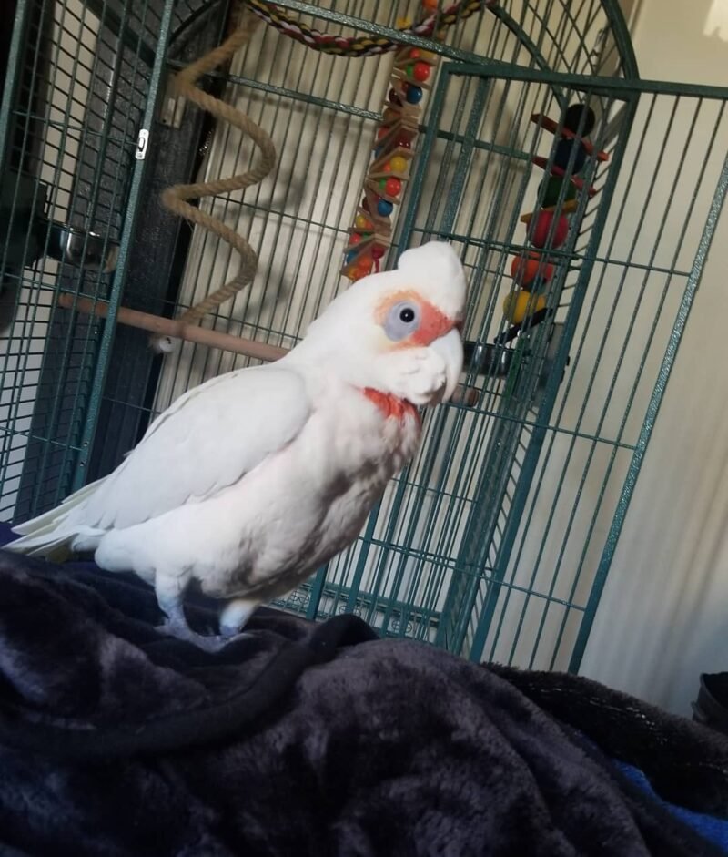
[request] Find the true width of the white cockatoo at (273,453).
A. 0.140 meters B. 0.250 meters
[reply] A. 0.140 meters
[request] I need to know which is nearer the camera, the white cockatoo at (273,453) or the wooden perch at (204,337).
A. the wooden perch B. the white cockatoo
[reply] B. the white cockatoo
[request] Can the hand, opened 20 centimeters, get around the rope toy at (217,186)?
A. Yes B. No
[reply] A. Yes
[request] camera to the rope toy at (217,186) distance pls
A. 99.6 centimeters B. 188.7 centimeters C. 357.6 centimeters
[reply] A. 99.6 centimeters
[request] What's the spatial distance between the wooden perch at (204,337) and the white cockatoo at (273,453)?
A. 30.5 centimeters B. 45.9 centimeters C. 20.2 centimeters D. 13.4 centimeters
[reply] B. 45.9 centimeters
